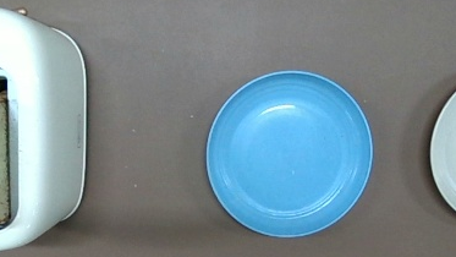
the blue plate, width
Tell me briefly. Best guess: 19.8 cm.
